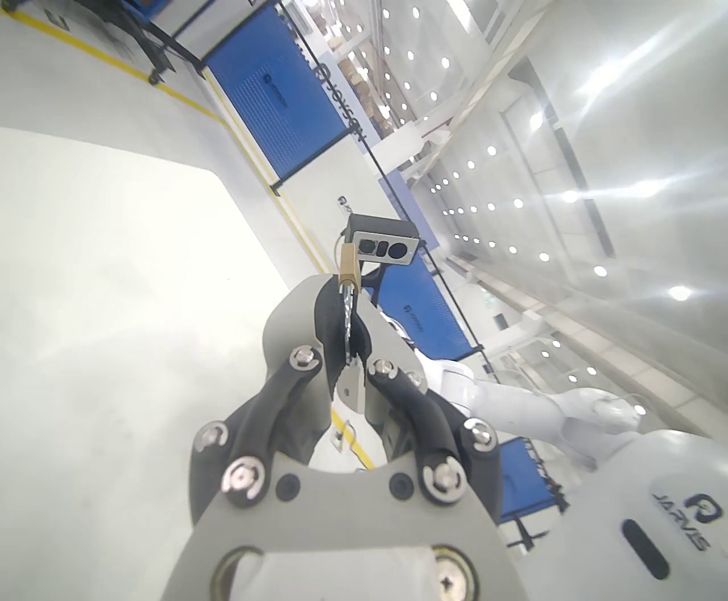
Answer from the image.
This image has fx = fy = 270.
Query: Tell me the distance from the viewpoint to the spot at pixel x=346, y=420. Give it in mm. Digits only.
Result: 2013
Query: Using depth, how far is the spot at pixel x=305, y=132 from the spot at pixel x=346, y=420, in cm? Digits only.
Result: 286.4
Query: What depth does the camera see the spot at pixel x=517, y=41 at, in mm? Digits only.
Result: 2937
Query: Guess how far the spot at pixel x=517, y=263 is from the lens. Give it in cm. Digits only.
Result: 612.4
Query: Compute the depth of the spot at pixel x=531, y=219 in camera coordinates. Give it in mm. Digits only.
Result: 5014
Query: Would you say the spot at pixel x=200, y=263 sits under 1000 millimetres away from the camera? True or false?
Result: true
